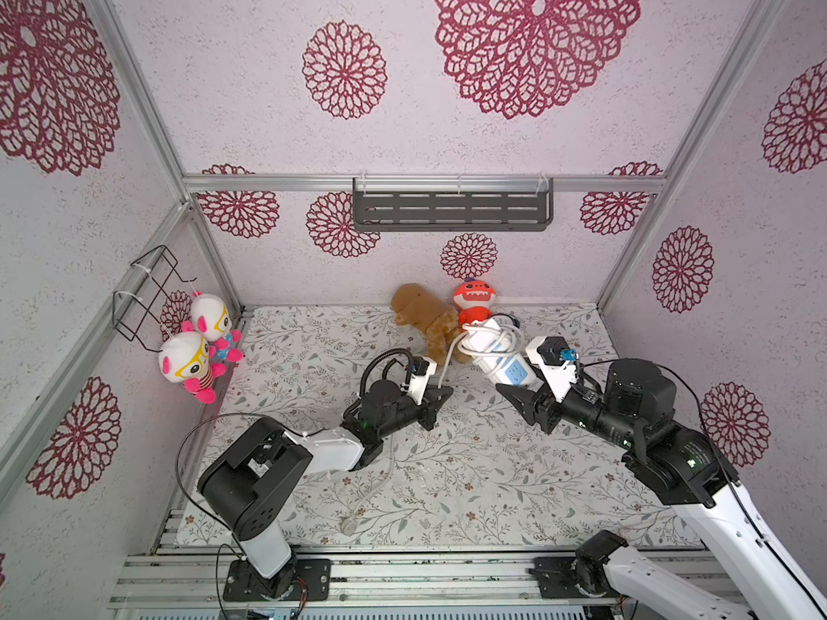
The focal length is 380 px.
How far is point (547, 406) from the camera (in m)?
0.53
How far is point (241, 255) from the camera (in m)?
1.13
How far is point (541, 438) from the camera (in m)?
0.95
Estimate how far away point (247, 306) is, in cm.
127.2
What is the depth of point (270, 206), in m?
1.01
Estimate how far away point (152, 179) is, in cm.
87.2
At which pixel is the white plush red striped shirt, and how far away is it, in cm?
(185, 358), 86.0 cm
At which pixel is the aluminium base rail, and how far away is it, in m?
(498, 583), 0.767 m
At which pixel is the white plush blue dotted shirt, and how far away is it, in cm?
(211, 320), 96.0 cm
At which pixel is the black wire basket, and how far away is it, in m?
(155, 271), 0.820 m
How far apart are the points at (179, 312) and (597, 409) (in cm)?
95.9
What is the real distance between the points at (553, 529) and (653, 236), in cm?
80.4
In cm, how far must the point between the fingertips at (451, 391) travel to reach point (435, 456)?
18.4
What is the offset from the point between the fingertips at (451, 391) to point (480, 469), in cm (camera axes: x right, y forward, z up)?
7.5, 5.5, -19.1
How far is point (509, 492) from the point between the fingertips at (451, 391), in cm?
27.0
